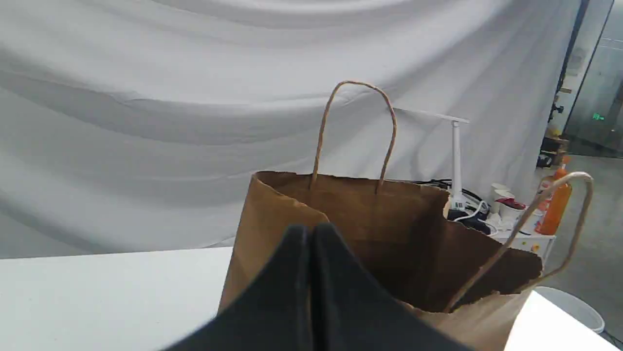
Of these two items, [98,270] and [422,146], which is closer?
[98,270]

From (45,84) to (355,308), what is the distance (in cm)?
110.5

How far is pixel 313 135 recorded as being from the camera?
4.684 ft

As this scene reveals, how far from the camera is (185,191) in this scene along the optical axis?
132.1 centimetres

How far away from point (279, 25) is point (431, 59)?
61.5 cm

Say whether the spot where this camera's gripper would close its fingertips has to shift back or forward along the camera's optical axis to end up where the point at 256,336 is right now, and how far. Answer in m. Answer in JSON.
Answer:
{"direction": "back", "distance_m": 0.058}

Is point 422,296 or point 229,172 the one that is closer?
point 422,296

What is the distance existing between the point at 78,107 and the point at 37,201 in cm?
28.0

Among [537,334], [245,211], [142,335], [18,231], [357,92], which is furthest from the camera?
[357,92]

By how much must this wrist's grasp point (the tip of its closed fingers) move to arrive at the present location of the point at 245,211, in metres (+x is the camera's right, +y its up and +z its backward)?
(-0.052, -0.022, -0.241)

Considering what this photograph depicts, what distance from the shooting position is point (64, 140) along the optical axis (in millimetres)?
1074

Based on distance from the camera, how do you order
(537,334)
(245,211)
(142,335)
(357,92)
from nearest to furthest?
(245,211) → (142,335) → (537,334) → (357,92)

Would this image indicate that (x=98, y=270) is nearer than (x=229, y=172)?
Yes

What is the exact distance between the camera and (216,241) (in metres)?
1.463

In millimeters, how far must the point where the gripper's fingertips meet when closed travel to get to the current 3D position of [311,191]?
281

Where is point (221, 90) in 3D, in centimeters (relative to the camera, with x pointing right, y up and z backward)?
(-23.1, 16.0, -118.8)

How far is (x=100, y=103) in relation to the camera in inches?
41.73

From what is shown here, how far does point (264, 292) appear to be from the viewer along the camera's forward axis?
3.13 inches

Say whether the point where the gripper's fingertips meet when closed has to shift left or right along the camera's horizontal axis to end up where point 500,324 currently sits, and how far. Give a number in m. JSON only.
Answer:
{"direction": "right", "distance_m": 0.133}

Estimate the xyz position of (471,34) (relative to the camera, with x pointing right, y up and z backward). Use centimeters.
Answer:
(59.8, 41.9, -160.0)

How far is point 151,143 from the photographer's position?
3.872ft

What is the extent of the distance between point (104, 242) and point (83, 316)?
76.0 cm

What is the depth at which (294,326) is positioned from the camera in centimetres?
6.7

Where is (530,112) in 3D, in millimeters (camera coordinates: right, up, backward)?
(1020, 171, -2015)

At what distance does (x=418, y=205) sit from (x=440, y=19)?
122.7cm

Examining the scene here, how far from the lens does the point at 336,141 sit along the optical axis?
150.2cm

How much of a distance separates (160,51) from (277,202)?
2.818 ft
